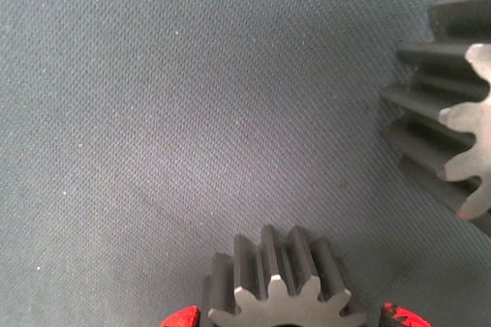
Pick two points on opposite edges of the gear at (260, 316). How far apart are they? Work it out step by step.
True span ≈ 3.7 cm
Endpoints: (201, 323), (358, 305)
Span in pixels = sqrt((358 - 201)^2 + (323 - 305)^2) = 158 px
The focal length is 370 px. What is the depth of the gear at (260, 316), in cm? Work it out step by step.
Distance = focal length * true span / span in pixels = 370 * 3.7 / 158 = 8.7 cm
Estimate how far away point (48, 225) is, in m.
0.098
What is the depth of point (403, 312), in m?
0.086
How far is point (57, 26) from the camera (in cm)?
7.9
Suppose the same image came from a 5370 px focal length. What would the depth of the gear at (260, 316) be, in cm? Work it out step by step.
Distance = focal length * true span / span in pixels = 5370 * 3.7 / 158 = 125.8 cm
